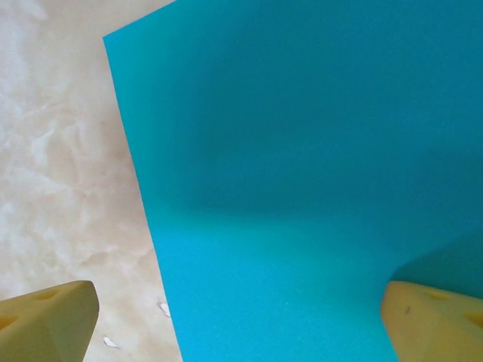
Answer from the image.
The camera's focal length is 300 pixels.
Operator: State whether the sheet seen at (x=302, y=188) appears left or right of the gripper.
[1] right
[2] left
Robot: 1
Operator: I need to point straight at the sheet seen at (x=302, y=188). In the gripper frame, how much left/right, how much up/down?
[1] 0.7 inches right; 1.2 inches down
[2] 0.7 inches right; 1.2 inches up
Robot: 2
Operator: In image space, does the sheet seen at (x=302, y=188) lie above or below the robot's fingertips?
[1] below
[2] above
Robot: 2
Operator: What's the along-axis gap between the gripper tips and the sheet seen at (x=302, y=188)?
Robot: 0.7 inches
